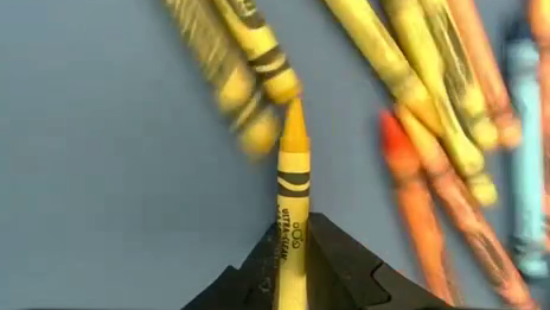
The scene depth at the spot at pixel (196, 24) is 9.3 cm.
The scene depth at the spot at pixel (492, 280) is 14.3 cm.
The scene depth at the spot at pixel (148, 70) is 9.3 cm.
The scene depth at the spot at pixel (313, 308) is 7.8 cm.
The scene depth at the spot at pixel (261, 169) is 10.7 cm.
The scene depth at the spot at pixel (355, 137) is 11.8 cm.
The camera sees the spot at pixel (422, 45) at a depth of 11.7 cm.
